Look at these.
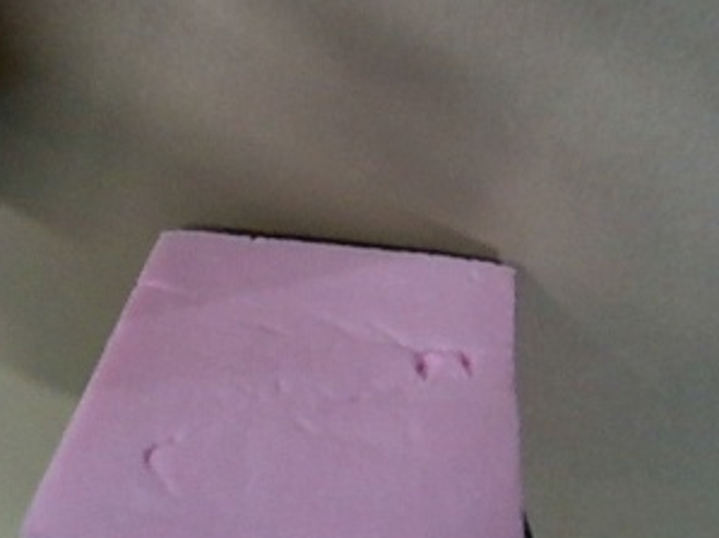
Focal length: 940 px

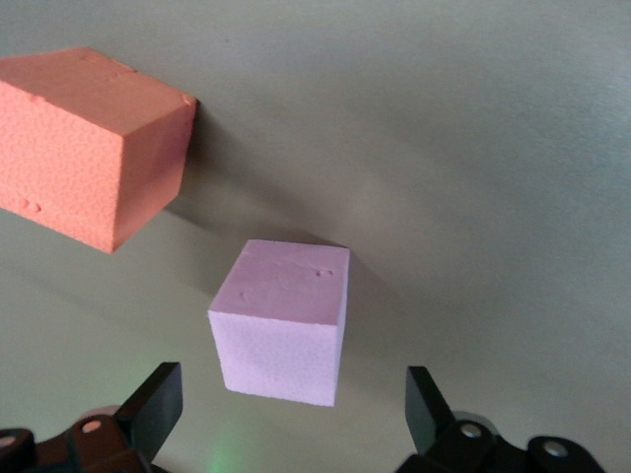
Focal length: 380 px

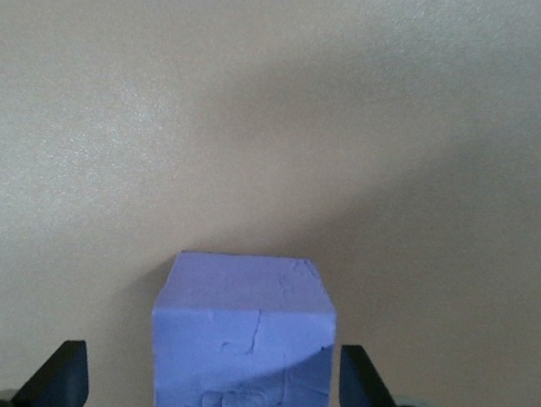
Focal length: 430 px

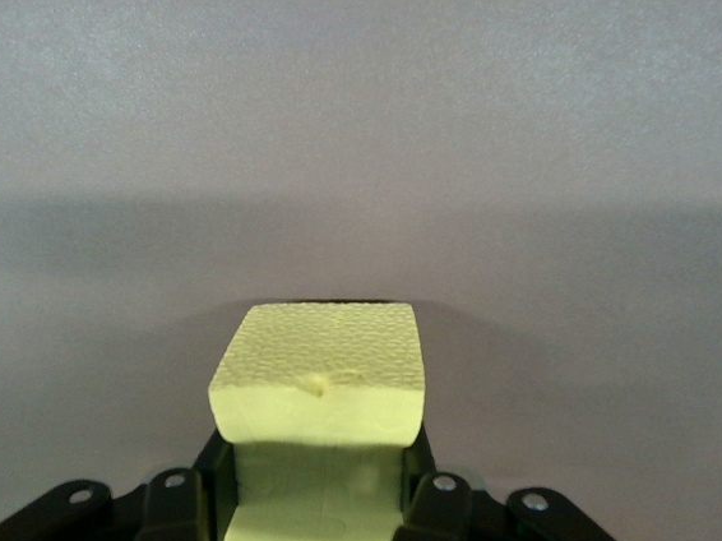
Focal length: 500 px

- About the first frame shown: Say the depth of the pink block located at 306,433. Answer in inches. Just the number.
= 5.0
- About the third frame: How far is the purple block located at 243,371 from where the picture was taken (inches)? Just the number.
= 5.8
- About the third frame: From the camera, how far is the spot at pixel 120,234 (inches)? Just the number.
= 7.7
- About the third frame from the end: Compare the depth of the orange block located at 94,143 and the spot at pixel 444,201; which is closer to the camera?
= orange block located at 94,143
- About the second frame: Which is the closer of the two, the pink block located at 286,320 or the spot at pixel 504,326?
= pink block located at 286,320
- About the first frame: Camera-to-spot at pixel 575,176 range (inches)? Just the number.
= 5.7
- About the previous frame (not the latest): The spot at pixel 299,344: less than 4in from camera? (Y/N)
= N
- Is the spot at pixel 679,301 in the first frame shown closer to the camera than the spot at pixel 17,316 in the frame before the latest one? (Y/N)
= Y
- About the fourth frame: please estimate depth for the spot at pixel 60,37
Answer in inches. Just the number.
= 6.9
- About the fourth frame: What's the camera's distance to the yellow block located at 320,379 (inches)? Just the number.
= 5.2
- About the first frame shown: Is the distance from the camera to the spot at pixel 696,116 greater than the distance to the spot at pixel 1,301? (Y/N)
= N
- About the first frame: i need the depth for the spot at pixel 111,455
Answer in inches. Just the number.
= 4.9
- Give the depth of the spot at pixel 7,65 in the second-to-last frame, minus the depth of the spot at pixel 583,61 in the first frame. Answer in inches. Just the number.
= 1.8
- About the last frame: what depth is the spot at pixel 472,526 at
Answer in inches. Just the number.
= 4.2
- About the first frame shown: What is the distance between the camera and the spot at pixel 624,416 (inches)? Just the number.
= 6.9
